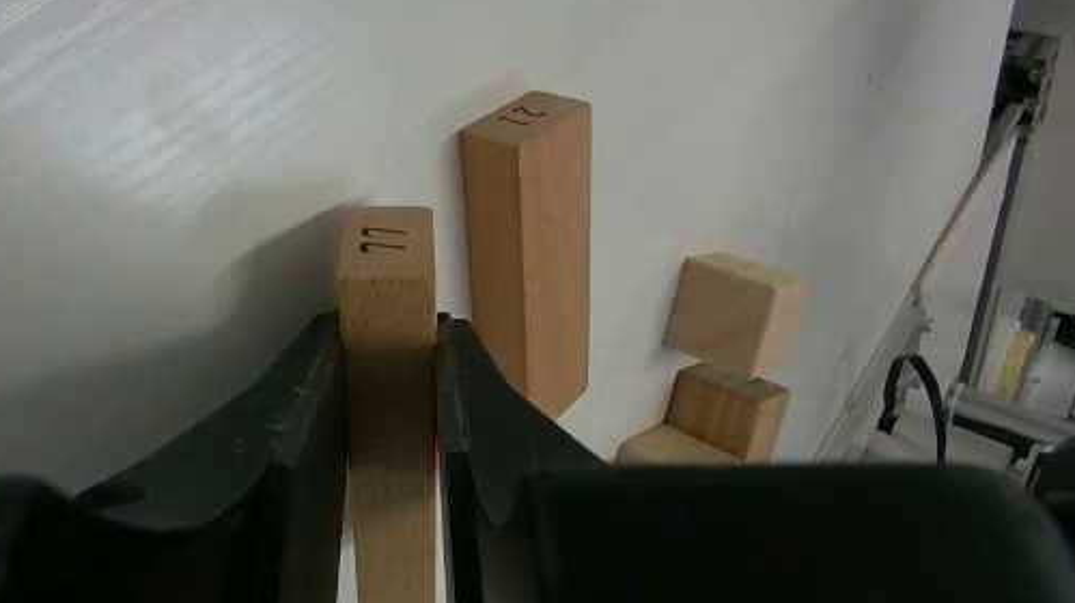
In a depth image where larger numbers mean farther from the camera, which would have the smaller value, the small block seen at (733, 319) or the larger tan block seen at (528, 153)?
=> the larger tan block
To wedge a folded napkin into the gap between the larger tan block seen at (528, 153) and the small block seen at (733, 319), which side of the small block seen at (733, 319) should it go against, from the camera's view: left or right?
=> left
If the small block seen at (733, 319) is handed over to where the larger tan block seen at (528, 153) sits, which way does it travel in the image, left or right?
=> left
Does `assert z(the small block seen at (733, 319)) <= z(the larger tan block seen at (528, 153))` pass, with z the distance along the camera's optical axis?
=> no
